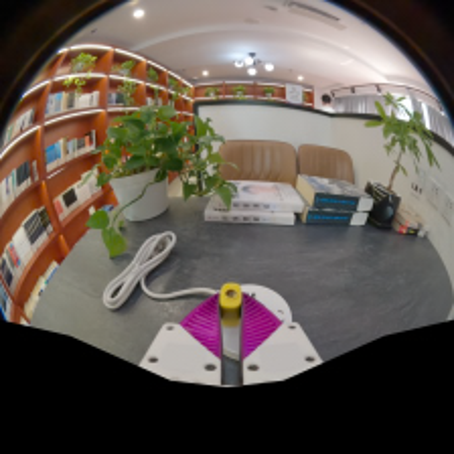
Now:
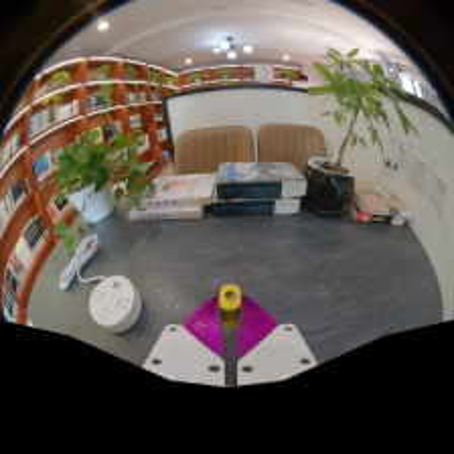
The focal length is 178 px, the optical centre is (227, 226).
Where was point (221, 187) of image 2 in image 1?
[318, 196]
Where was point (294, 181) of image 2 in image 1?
[366, 198]
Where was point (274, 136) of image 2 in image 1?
[312, 156]
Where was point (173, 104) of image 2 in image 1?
[205, 112]
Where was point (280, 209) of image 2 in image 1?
[354, 221]
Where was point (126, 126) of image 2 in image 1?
hidden
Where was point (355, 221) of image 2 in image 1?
[398, 233]
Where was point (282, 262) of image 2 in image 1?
[373, 262]
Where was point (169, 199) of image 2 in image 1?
[259, 202]
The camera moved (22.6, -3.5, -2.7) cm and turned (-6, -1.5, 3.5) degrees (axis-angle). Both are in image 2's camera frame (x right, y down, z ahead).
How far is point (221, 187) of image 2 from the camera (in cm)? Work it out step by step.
In image 1: (318, 196)
Lens distortion: too large to triangulate
Estimated depth ≈ 37.8 cm
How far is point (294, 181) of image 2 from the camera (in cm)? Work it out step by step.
In image 1: (366, 198)
Lens distortion: too large to triangulate
Estimated depth ≈ 36.3 cm
